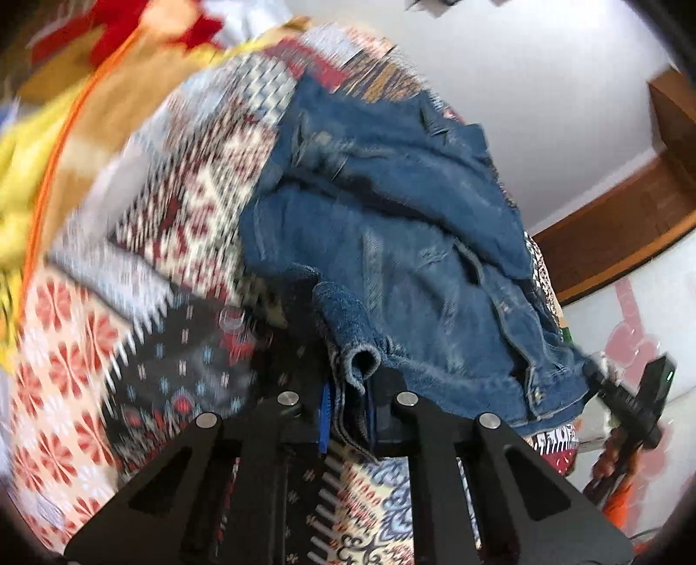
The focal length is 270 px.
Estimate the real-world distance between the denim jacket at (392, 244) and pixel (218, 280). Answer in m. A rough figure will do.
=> 0.14 m
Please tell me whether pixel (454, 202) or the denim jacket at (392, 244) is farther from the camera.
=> pixel (454, 202)
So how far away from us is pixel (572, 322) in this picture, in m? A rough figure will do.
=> 1.03 m
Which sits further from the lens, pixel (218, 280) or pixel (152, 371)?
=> pixel (218, 280)
